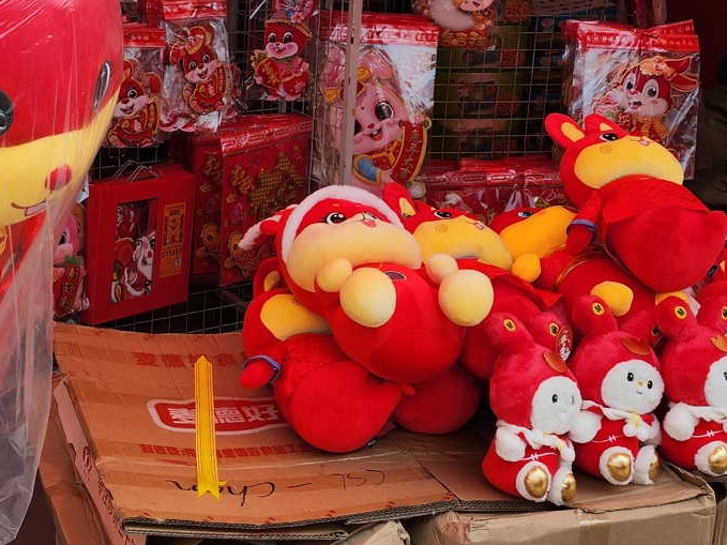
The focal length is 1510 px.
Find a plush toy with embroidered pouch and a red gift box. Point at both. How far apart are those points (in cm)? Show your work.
Plush toy with embroidered pouch: pixel (532, 417), depth ≈ 206.1 cm
Red gift box: pixel (243, 185), depth ≈ 354.0 cm
Gap in the image plane ≈ 48.9 cm
Depth gap = 354.0 − 206.1 = 147.9 cm
Distance = √(gap in the image plane² + depth gap²) = √(48.9² + 147.9²) = 155.8 cm
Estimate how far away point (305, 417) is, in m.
2.14
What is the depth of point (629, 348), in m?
2.17
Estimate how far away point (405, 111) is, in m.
3.40
